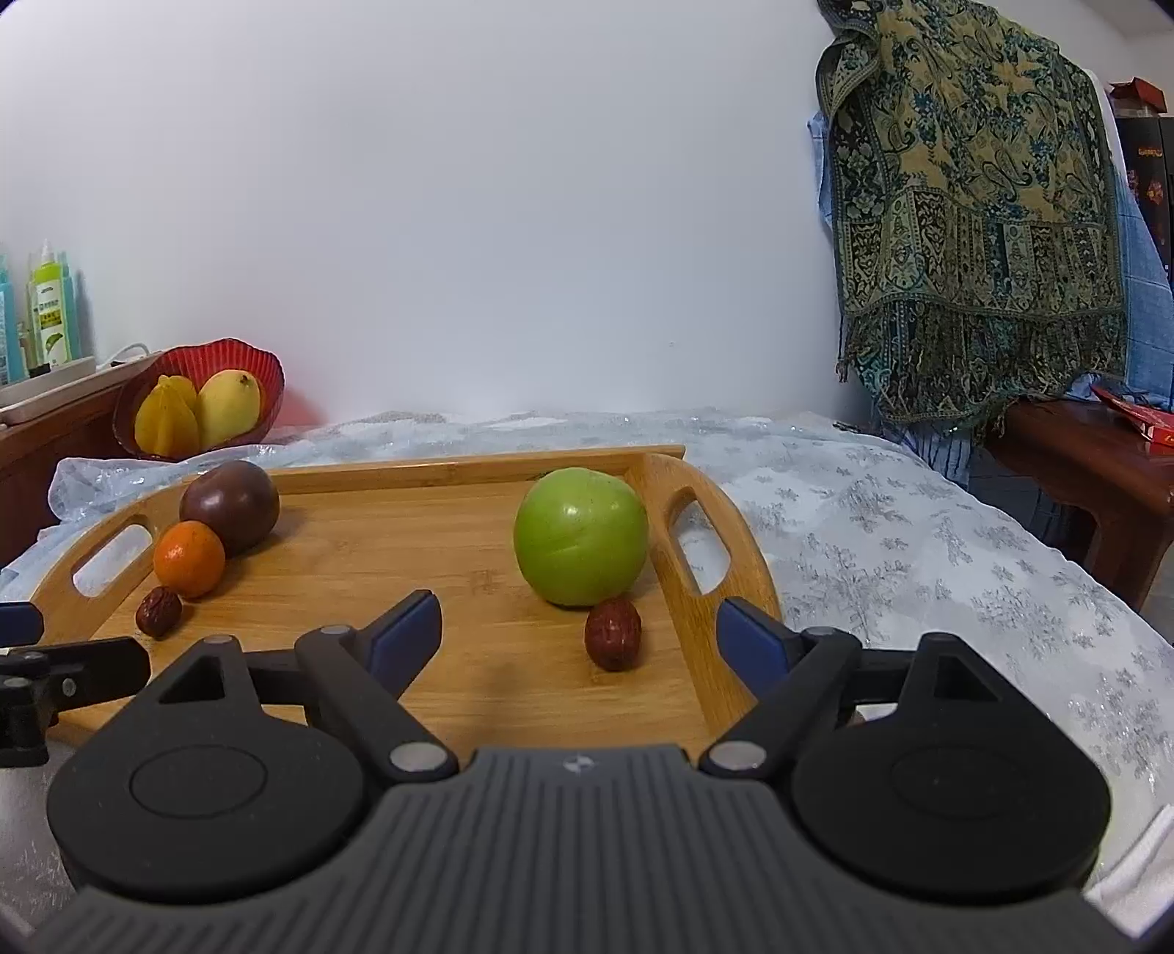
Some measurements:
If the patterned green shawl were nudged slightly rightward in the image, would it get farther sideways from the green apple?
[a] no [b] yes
[b] yes

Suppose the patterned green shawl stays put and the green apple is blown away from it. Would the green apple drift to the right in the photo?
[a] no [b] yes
[a] no

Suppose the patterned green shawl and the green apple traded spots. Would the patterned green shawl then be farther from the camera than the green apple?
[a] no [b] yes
[a] no

